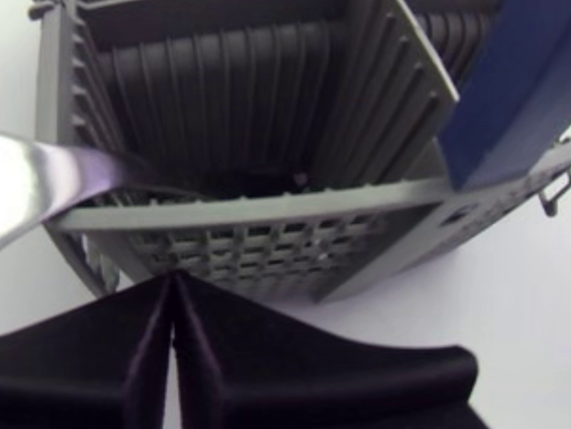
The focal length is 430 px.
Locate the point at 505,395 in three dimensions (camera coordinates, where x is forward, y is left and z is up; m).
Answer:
(0.300, -0.190, -0.148)

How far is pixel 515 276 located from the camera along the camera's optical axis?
1.072ft

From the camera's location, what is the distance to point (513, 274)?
32.7 centimetres

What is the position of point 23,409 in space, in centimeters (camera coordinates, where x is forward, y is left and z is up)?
(3.4, 2.5, -2.1)

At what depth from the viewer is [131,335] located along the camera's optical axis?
59 millimetres

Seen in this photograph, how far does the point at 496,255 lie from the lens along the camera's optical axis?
1.074ft

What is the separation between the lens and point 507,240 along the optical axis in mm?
333

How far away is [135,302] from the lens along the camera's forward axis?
0.248 feet

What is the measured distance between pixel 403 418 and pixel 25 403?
4.1 centimetres

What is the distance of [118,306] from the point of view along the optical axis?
7.1cm

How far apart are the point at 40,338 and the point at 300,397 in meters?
0.036

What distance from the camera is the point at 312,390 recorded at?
0.042 meters

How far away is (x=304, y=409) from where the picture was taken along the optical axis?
42mm

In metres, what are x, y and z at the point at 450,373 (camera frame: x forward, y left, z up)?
(0.046, -0.020, -0.019)
